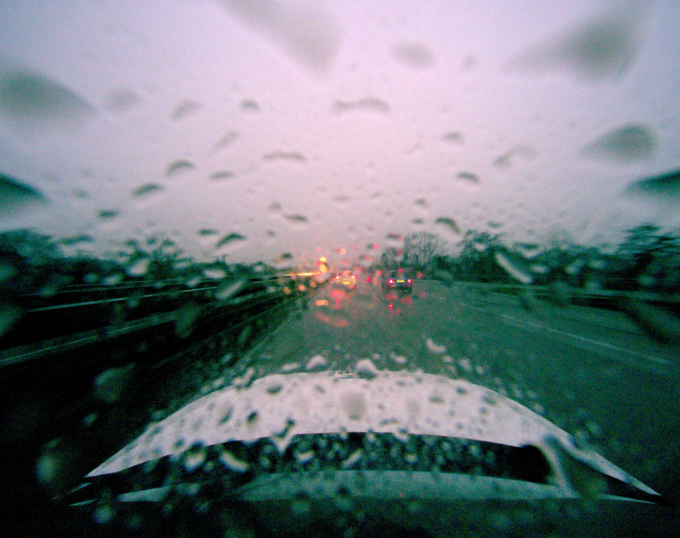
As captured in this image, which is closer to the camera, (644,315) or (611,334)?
(611,334)

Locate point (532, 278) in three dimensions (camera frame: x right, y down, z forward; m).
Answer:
(18.56, 0.92, 25.51)

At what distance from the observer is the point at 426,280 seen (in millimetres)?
16495

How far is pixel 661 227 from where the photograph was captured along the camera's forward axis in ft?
101

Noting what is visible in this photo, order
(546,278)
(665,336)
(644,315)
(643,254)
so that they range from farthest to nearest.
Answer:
(643,254), (546,278), (644,315), (665,336)

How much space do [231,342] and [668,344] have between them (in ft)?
29.2

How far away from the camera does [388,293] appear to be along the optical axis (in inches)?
653

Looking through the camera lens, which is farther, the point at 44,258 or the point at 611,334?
the point at 44,258

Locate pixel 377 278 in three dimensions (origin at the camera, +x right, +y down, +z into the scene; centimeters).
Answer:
(233, 61, 1683)

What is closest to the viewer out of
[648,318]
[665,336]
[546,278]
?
[665,336]

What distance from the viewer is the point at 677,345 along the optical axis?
5.03 m

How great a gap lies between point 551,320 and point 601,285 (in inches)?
853

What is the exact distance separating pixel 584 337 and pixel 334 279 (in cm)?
1640

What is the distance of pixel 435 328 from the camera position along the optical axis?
271 inches

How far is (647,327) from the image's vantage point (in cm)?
655

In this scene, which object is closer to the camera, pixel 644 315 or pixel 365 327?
pixel 365 327

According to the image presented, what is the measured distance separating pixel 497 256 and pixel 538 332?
33116mm

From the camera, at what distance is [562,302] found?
466 inches

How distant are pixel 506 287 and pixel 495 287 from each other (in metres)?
0.75

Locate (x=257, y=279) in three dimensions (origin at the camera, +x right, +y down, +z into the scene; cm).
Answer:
(-399, 48, 1323)

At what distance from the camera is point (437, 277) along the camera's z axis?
1626 centimetres

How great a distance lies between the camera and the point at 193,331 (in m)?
5.92

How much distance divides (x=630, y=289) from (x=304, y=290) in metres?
21.7
